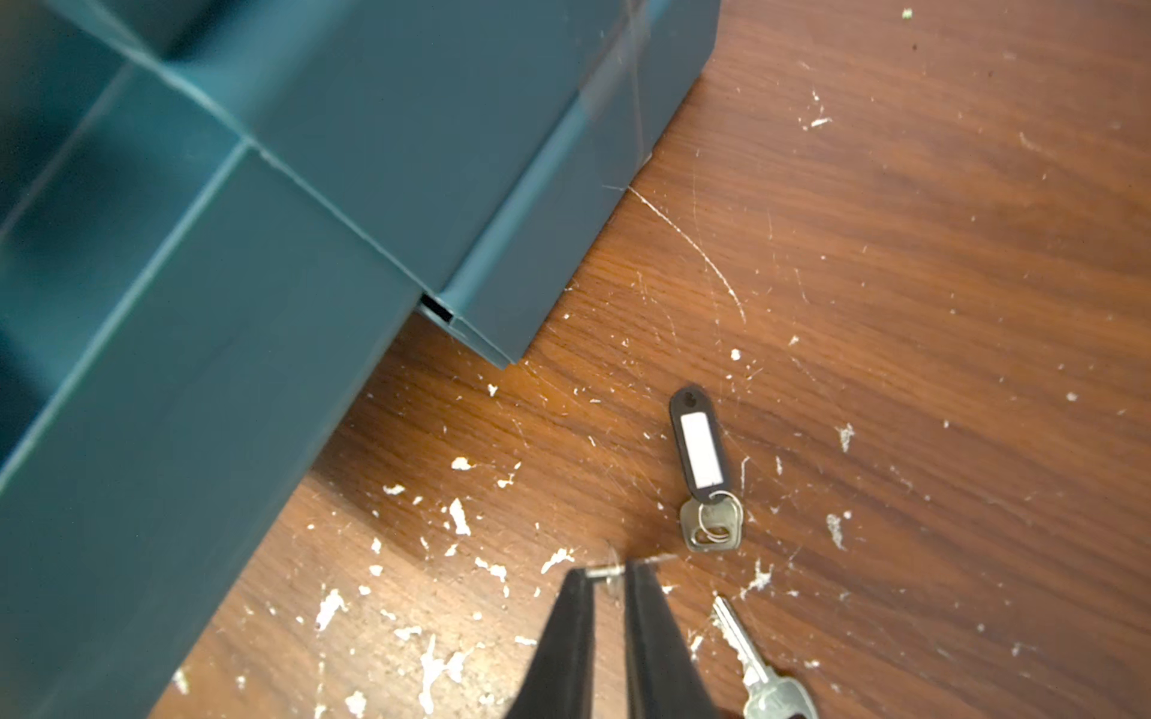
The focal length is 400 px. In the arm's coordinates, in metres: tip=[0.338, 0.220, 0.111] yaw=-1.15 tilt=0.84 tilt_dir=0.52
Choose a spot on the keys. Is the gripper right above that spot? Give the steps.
Keys: at (702, 447)
Where the gripper would land: (609, 563)
Gap right in the picture ≈ 0.044 m
Gap up in the picture ≈ 0.046 m
Picture right, in the arm's axes = (cos(yaw), sin(yaw)) = (cos(-1.15), sin(-1.15)) = (0.408, -0.913)
Picture up, in the arm's axes = (-sin(yaw), cos(yaw)) = (0.913, 0.408)
Move = gap right × picture right + gap up × picture up = 0.044 × (0.408, -0.913) + 0.046 × (0.913, 0.408) = (0.060, -0.021) m
Goal = tip + move = (0.338, 0.220) + (0.060, -0.021) = (0.398, 0.199) m
Length of the move = √(0.060² + (-0.021)²) = 0.064 m
Lined up (within 0.02 m)? 0.064 ≥ 0.02, so no
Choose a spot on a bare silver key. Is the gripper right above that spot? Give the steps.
Bare silver key: at (763, 676)
Where the gripper would land: (609, 563)
Gap right in the picture ≈ 0.061 m
Gap up in the picture ≈ -0.038 m
Picture right, in the arm's axes = (cos(yaw), sin(yaw)) = (cos(-1.15), sin(-1.15)) = (0.408, -0.913)
Picture up, in the arm's axes = (-sin(yaw), cos(yaw)) = (0.913, 0.408)
Move = gap right × picture right + gap up × picture up = 0.061 × (0.408, -0.913) + (-0.038) × (0.913, 0.408) = (-0.010, -0.071) m
Goal = tip + move = (0.338, 0.220) + (-0.010, -0.071) = (0.328, 0.149) m
Length of the move = √((-0.010)² + (-0.071)²) = 0.072 m
Lined up (within 0.02 m)? 0.072 ≥ 0.02, so no
